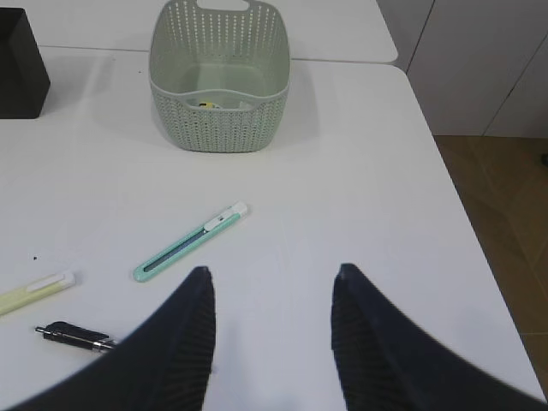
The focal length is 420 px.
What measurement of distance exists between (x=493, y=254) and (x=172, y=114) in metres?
1.191

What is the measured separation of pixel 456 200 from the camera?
1.564 ft

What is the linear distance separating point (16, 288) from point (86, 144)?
18.2 cm

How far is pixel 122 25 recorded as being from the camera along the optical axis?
2.160 feet

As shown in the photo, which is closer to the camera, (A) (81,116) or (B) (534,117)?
(A) (81,116)

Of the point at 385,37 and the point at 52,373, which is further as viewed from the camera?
the point at 385,37

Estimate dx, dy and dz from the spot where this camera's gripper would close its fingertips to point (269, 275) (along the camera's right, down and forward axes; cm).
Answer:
(-0.5, 5.6, 27.7)

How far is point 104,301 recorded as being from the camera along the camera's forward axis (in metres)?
0.367

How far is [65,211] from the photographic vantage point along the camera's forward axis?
42.4 cm

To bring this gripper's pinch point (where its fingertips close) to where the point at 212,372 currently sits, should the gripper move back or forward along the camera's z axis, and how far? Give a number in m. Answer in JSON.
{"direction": "forward", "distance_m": 0.217}

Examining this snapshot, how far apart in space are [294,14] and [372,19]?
0.448 ft

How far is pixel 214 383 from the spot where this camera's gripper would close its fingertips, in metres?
0.252

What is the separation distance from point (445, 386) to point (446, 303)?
1.193 feet

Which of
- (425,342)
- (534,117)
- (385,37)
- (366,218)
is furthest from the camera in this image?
(534,117)

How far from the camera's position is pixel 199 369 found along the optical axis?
9.8 centimetres

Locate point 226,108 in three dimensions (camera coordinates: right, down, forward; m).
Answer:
(-0.052, -0.085, 0.442)

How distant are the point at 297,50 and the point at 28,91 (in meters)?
0.372

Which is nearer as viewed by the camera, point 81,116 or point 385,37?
point 81,116

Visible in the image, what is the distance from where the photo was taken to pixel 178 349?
0.258 ft

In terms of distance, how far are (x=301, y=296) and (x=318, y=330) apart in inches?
1.31

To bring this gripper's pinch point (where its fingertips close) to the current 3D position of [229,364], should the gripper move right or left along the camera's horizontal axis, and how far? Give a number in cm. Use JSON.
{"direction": "left", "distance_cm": 3.6}

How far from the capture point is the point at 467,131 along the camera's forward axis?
1.634 meters

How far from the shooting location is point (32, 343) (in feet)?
1.115

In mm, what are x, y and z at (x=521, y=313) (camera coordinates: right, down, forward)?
(683, 345, 1176)

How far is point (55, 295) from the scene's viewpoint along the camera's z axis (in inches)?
14.44

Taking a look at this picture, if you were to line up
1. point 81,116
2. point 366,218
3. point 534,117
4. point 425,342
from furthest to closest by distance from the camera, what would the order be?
point 534,117 → point 81,116 → point 366,218 → point 425,342

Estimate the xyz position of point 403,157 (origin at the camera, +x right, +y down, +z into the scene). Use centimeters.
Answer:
(15.7, -3.9, 51.6)
